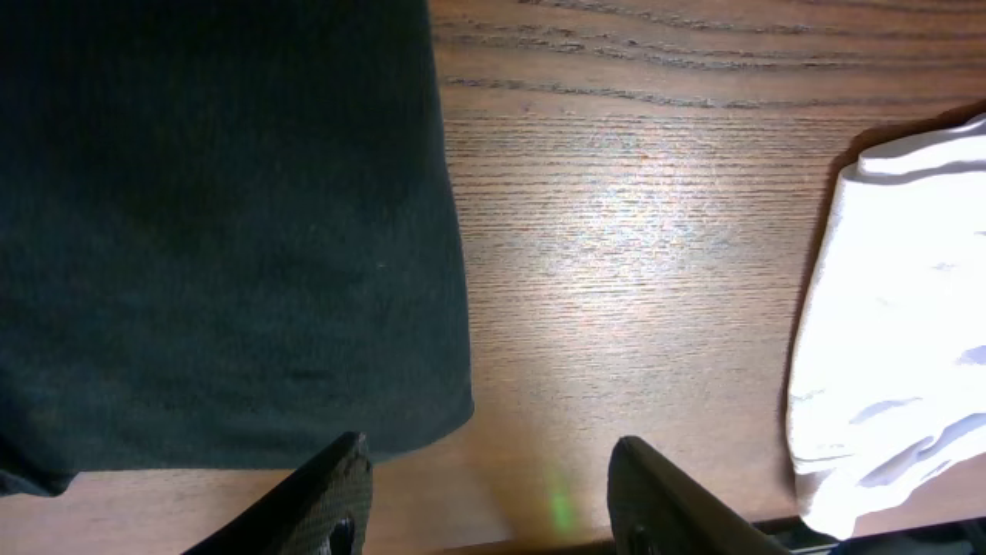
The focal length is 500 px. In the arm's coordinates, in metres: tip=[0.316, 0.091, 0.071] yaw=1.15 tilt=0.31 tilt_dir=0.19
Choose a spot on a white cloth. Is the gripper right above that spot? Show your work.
White cloth: at (888, 363)
Where the gripper would land: (446, 239)
Error right in the image ≈ 0.186 m
Error up in the image ≈ -0.076 m
Image right, in the arm's axes = (cos(yaw), sin(yaw)) = (cos(1.15), sin(1.15)) = (0.408, 0.913)
Image up, in the arm's axes = (-sin(yaw), cos(yaw)) = (-0.913, 0.408)
Move = error right · image right + error up · image up = 0.186 · (0.408, 0.913) + (-0.076) · (-0.913, 0.408) = (0.145, 0.139) m
Goal = tip + move = (0.316, 0.091) + (0.145, 0.139) = (0.461, 0.230) m
Length of the move = √(0.145² + 0.139²) = 0.201 m
Lined up (within 0.02 m)? 0.201 ≥ 0.02, so no
